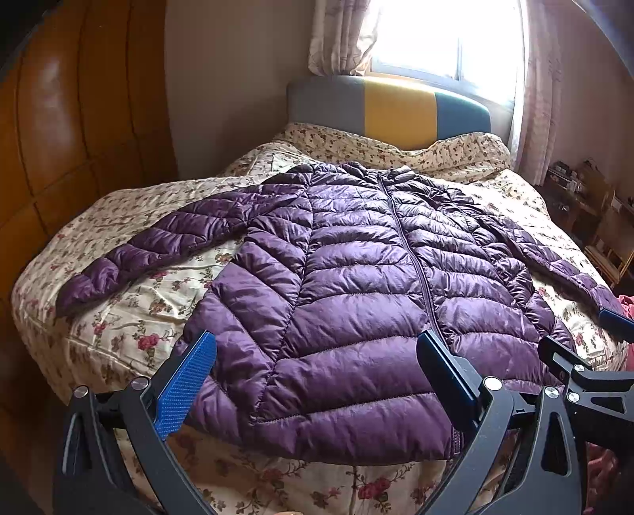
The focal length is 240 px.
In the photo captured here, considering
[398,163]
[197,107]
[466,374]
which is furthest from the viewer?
[197,107]

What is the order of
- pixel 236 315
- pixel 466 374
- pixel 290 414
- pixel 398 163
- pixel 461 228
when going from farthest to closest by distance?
pixel 398 163
pixel 461 228
pixel 236 315
pixel 290 414
pixel 466 374

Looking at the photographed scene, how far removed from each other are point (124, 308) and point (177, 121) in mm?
1611

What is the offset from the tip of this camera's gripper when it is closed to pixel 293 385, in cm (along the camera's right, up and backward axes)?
(-1.5, -5.0, -2.8)

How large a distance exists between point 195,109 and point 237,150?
0.430m

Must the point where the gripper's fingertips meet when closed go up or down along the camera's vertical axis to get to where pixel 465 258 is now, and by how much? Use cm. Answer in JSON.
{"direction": "up", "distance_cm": 4.4}

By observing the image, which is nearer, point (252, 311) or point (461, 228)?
point (252, 311)

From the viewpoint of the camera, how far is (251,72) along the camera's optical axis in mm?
1086

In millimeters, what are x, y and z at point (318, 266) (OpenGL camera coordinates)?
(3, -1, -269)

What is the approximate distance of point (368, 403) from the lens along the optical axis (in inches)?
5.70

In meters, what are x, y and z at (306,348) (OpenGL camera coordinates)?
(-0.008, -0.066, -0.186)

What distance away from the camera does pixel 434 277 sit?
0.863ft

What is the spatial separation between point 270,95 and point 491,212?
1.335 meters

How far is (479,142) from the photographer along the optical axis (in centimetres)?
95.6

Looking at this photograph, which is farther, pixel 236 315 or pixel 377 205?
pixel 377 205

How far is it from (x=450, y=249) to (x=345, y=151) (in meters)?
0.883

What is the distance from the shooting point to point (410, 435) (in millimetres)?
124

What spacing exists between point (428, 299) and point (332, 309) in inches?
4.22

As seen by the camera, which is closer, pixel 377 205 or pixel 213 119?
pixel 377 205

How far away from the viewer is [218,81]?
1.110 metres

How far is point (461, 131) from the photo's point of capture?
3.192 feet

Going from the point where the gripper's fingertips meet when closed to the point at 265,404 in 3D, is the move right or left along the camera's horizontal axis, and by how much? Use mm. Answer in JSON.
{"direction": "left", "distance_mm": 35}

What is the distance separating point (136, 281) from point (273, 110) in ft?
4.430

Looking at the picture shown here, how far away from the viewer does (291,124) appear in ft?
3.397

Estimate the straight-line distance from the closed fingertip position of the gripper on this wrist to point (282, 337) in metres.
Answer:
0.080

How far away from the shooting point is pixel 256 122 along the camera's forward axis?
4.238 feet

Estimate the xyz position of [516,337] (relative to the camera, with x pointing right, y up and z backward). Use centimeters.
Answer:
(20.3, -7.3, -17.8)
